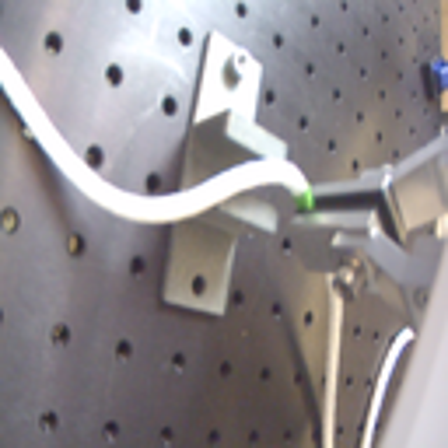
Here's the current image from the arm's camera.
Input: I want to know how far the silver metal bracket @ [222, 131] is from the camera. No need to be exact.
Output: Roughly 13 cm from the viewpoint.
